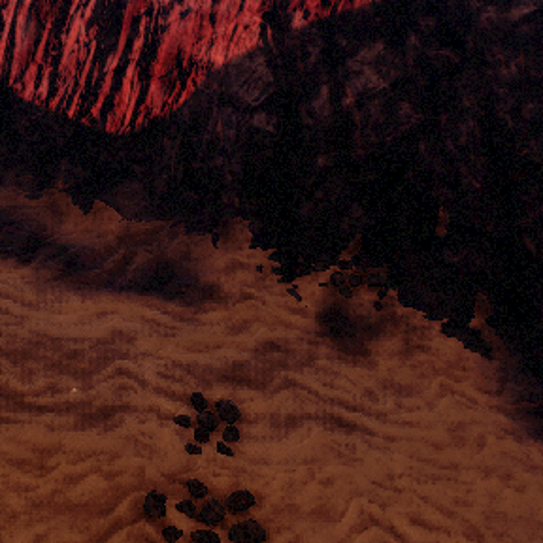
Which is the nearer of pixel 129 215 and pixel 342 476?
pixel 342 476

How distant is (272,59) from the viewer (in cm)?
813

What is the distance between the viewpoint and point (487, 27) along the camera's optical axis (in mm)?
8025

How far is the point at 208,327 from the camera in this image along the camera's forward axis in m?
5.78

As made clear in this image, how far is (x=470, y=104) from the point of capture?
7771 millimetres

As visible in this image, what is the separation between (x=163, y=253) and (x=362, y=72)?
360cm

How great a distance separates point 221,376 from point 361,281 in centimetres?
223

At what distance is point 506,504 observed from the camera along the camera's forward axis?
457cm

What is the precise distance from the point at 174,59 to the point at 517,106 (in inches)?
174

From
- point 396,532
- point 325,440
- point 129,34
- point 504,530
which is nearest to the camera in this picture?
point 396,532

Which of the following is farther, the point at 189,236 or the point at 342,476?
the point at 189,236

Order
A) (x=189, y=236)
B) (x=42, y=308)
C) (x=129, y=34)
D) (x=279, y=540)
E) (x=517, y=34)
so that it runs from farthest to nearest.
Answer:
(x=129, y=34) → (x=517, y=34) → (x=189, y=236) → (x=42, y=308) → (x=279, y=540)

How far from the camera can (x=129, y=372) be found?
483cm

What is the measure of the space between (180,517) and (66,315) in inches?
93.9

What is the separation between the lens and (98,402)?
4.36m

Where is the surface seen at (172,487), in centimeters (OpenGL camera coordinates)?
(-64, -129, -383)

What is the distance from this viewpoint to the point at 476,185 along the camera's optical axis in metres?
7.48

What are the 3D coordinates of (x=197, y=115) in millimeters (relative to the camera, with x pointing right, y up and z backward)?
(-1049, 2165, -8122)

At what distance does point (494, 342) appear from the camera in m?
6.43

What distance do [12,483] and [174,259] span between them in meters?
3.65

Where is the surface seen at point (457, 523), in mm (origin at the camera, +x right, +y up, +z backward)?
(1068, -1499, -4261)

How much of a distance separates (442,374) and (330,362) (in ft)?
3.31

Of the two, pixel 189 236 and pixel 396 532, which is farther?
pixel 189 236
